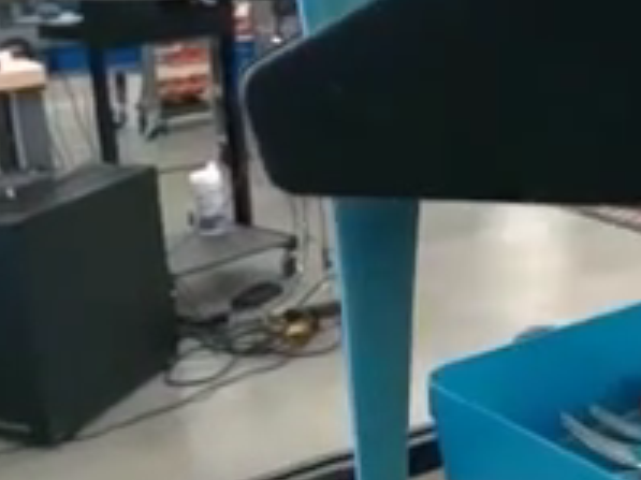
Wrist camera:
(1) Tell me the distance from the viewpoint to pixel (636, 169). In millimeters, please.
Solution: Depth: 86 mm.
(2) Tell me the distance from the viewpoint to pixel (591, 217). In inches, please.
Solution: It's 163.2 in away.
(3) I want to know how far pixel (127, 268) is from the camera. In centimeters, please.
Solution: The depth is 275.2 cm.
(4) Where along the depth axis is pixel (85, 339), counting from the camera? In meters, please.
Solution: The camera is 2.587 m from pixel (85, 339).
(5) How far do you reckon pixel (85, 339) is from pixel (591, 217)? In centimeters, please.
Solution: Around 228.8 cm, point to point.
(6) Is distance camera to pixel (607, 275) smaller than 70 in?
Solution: Nope
